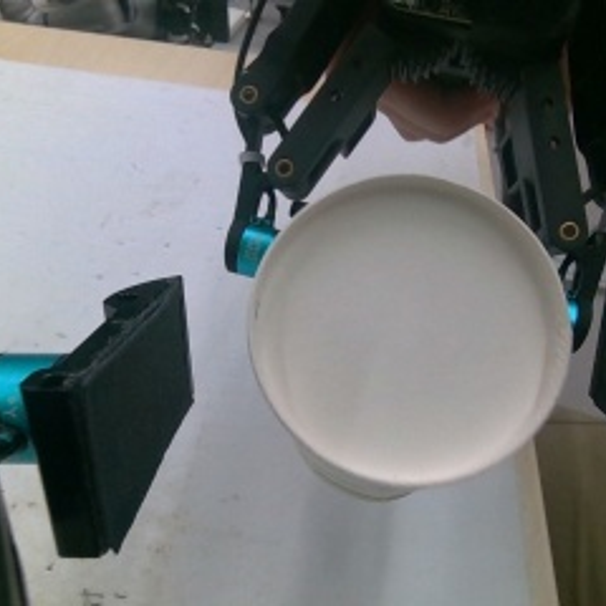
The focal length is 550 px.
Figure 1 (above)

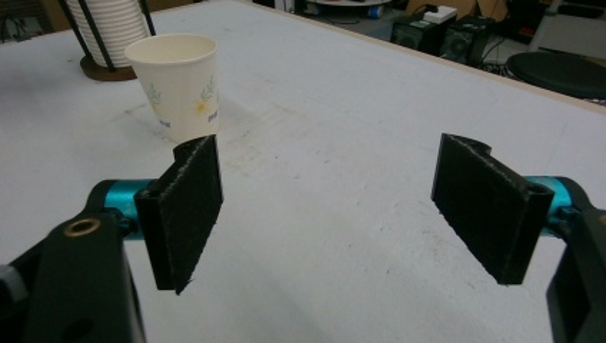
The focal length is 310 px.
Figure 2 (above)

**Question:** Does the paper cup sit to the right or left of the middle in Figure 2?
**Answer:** left

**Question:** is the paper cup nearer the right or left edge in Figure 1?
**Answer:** right

